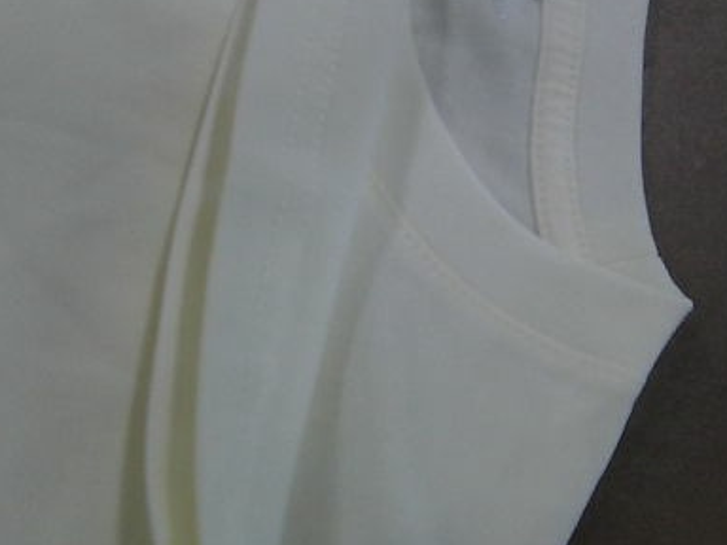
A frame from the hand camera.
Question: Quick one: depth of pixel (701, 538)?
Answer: It's roughly 18.6 cm from the lens.

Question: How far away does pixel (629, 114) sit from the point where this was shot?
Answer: Roughly 21.4 cm.

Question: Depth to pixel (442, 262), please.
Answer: Pixel (442, 262) sits about 19.4 cm away.

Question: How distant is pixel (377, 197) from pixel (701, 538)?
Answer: Somewhere around 10.2 cm.

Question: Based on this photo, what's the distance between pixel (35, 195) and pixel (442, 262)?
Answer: My estimate is 8.6 cm.

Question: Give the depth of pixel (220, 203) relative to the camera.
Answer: Roughly 19.0 cm from the viewpoint.

